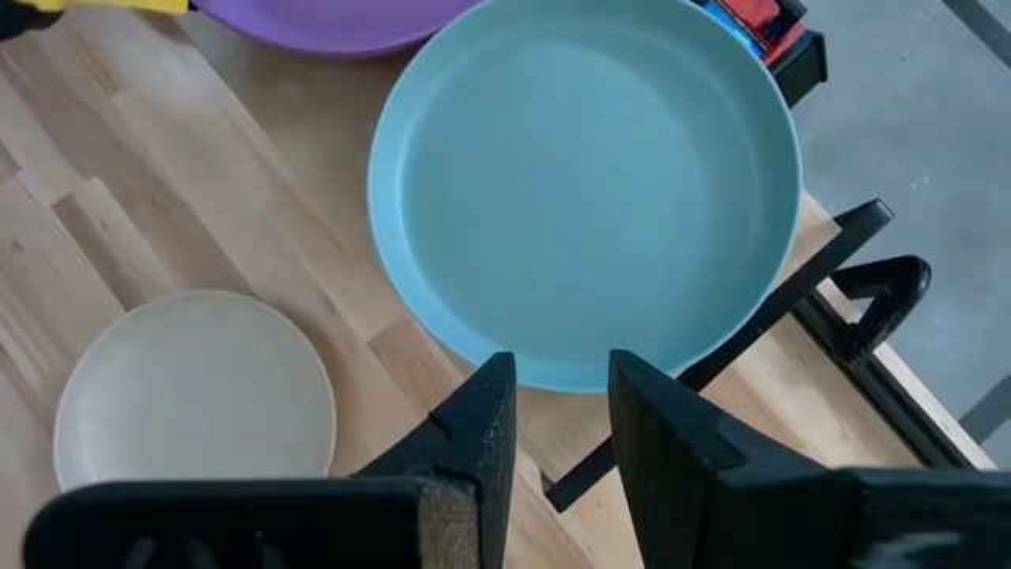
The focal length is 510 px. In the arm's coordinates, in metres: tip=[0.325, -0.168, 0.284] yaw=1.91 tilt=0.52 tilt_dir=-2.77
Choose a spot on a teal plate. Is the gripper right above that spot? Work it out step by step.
Teal plate: pixel (585, 174)
Where the gripper would land: (547, 372)
Gap right in the image ≈ 0.020 m
Gap up in the image ≈ 0.095 m
Image right, in the arm's axes = (cos(yaw), sin(yaw)) = (cos(1.91), sin(1.91)) = (-0.333, 0.943)
Image up, in the arm's axes = (-sin(yaw), cos(yaw)) = (-0.943, -0.333)
Move = gap right × image right + gap up × image up = 0.020 × (-0.333, 0.943) + 0.095 × (-0.943, -0.333) = (-0.096, -0.013) m
New position = tip + move = (0.325, -0.168) + (-0.096, -0.013) = (0.229, -0.181) m
Distance to move = √((-0.096)² + (-0.013)²) = 0.097 m
Lined up (within 0.02 m)? 0.097 ≥ 0.02, so no
